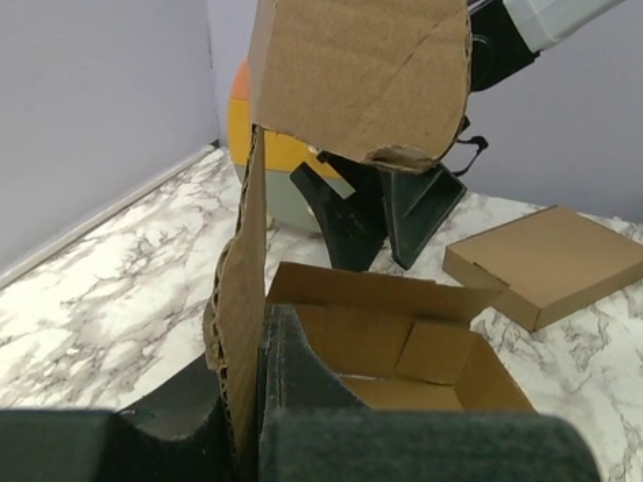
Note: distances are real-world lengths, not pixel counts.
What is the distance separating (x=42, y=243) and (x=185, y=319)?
255 mm

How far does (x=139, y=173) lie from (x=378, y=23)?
0.773 m

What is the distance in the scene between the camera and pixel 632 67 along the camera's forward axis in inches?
27.64

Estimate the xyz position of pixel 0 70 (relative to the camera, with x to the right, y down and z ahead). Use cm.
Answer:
(-35.1, -18.7, 56.3)

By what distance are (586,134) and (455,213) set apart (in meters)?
0.211

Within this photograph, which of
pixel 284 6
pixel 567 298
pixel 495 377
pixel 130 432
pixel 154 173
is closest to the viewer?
pixel 130 432

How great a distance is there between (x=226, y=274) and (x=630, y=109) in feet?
2.566

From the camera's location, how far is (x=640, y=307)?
1.917 ft

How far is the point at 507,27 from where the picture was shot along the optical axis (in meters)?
0.404

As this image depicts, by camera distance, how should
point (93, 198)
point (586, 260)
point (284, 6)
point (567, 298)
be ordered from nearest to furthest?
point (284, 6) → point (567, 298) → point (586, 260) → point (93, 198)

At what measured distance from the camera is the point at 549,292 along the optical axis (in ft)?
1.807

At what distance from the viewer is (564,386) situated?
19.04 inches

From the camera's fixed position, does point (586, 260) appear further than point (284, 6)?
Yes

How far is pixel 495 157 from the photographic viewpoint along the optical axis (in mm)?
822

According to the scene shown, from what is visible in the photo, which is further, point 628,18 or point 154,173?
point 154,173

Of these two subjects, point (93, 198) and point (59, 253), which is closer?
point (59, 253)

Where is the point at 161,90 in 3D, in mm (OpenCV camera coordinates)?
(-249, -234, 819)

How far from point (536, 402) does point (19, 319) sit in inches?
19.97

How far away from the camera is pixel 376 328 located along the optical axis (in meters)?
0.451

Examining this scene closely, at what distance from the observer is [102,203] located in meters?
0.748

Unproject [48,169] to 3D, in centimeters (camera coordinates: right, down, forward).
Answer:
(-34.3, -9.0, 64.9)

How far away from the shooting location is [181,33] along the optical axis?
833 millimetres

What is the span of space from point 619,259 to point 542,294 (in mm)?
125
